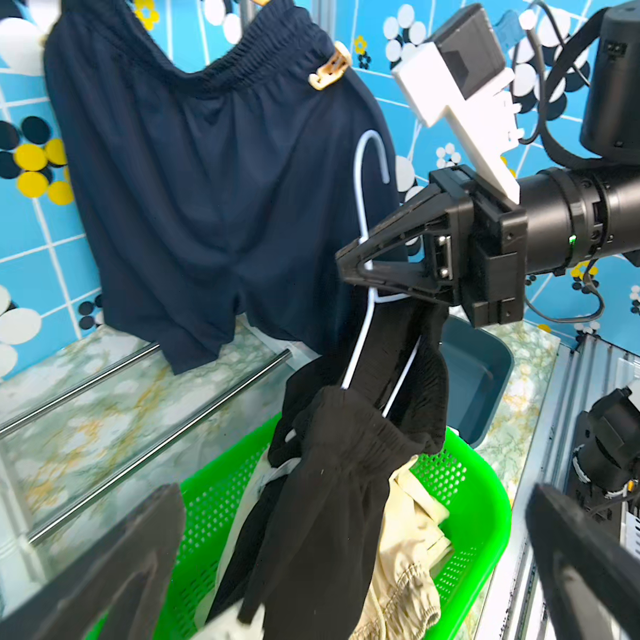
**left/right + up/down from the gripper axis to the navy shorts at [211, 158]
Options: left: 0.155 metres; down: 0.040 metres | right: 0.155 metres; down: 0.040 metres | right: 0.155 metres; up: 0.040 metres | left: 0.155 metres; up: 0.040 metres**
left: 0.155 metres; up: 0.040 metres

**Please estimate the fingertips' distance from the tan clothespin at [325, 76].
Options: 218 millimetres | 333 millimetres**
333 millimetres

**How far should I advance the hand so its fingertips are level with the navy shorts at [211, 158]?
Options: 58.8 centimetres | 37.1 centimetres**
37.1 centimetres

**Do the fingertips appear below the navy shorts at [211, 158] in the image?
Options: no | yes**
yes

